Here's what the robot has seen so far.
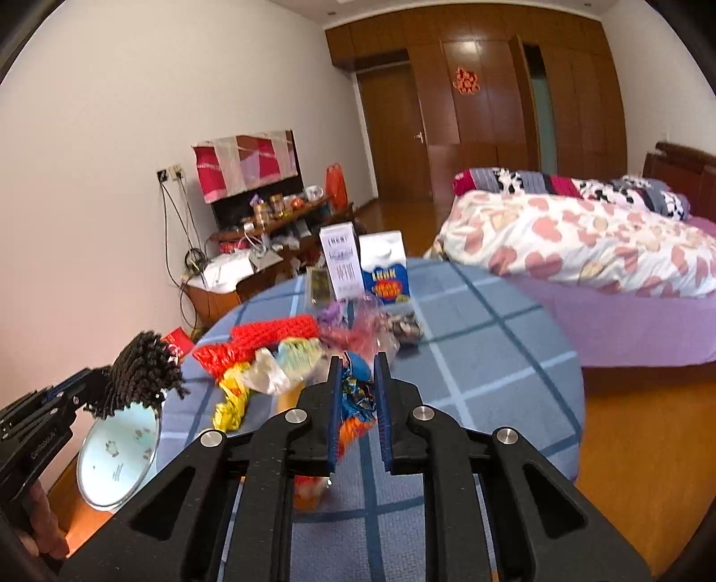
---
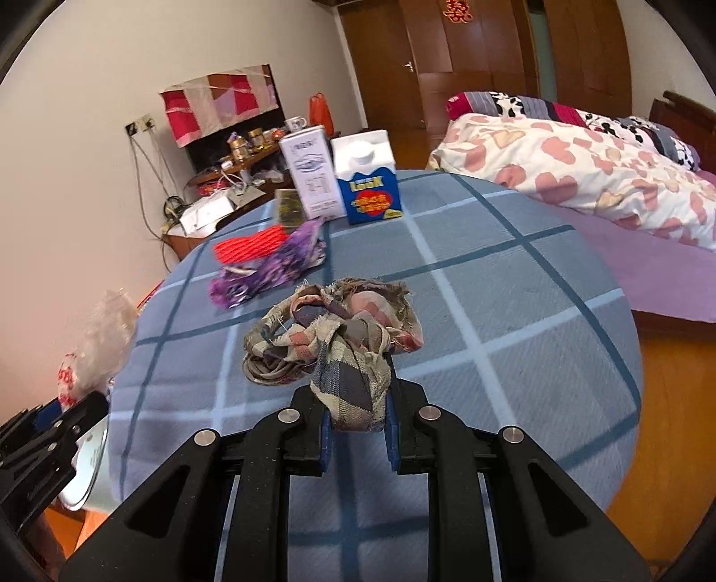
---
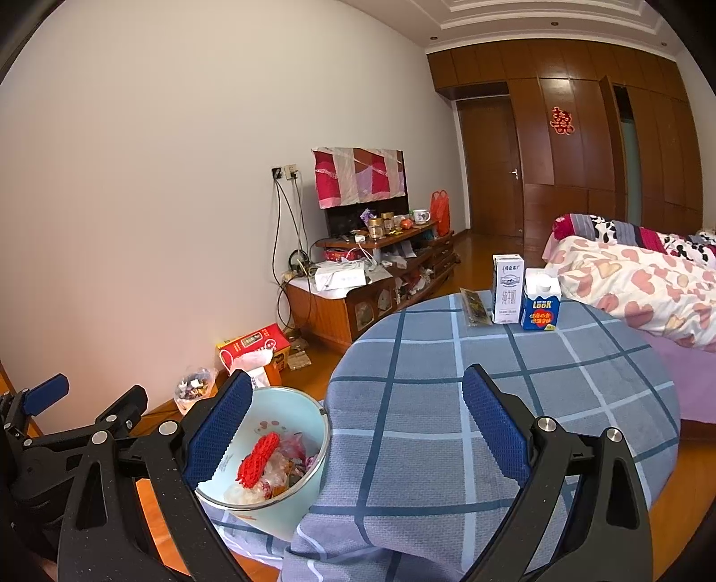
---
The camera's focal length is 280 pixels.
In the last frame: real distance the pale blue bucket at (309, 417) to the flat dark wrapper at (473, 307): 378 millimetres
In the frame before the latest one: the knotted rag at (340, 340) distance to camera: 108 millimetres
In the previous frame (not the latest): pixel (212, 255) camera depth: 380 millimetres
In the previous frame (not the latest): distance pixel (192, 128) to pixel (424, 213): 1416 millimetres
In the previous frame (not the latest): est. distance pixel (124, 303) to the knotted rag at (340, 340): 143 millimetres
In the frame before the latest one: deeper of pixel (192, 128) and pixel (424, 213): pixel (192, 128)
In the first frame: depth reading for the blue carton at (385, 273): 442 millimetres
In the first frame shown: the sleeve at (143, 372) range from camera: 122 millimetres
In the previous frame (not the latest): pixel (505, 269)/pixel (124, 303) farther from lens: pixel (505, 269)
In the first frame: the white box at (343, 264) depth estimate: 462 millimetres
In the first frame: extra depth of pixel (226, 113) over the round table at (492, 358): 1207 millimetres
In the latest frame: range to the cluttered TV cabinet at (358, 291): 1390 millimetres
